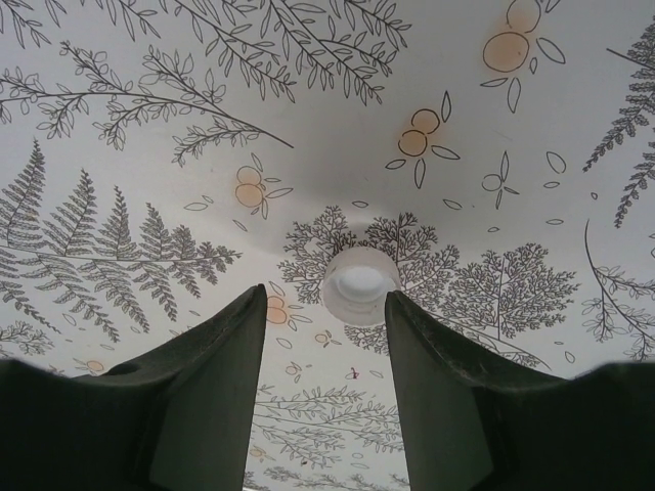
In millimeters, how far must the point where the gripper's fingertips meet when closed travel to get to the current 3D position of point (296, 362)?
64

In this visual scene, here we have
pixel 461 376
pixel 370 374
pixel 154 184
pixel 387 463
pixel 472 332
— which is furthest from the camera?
pixel 387 463

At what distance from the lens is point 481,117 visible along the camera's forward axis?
0.419 feet

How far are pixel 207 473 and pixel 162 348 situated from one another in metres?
0.03

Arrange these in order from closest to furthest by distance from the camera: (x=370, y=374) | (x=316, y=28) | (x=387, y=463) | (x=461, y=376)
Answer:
(x=461, y=376) → (x=316, y=28) → (x=370, y=374) → (x=387, y=463)

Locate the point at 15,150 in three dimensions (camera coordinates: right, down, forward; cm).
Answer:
(-11.5, -3.4, 14.6)

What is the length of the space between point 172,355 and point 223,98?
0.09 metres

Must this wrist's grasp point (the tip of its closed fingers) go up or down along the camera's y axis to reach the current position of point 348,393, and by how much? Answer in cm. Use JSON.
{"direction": "down", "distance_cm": 5.8}

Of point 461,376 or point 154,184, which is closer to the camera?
point 461,376

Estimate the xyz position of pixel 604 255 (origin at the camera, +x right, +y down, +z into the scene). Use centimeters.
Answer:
(10.4, 0.4, 15.2)

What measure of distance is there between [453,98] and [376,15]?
34 millimetres

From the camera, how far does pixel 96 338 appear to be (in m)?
0.20

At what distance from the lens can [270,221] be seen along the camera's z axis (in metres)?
0.15

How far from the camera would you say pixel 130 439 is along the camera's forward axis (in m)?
0.05

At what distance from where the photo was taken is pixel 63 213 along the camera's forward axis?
160mm

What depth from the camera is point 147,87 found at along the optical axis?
0.428 ft

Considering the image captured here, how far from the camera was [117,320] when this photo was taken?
19.2 cm

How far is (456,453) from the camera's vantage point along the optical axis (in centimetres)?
6.5

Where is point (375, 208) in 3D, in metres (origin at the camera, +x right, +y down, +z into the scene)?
(0.017, -0.013, 0.148)

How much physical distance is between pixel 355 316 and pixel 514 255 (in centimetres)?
6.6

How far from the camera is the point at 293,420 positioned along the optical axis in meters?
0.23

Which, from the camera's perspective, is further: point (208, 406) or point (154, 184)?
point (154, 184)

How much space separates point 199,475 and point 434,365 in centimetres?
5.0

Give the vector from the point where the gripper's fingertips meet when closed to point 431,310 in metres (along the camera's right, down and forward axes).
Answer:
(0.046, 0.009, 0.024)

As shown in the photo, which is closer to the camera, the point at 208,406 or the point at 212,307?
the point at 208,406

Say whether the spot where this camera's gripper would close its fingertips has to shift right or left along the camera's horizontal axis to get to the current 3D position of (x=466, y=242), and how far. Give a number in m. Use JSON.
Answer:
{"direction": "right", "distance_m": 0.054}

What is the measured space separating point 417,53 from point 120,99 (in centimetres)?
9.7
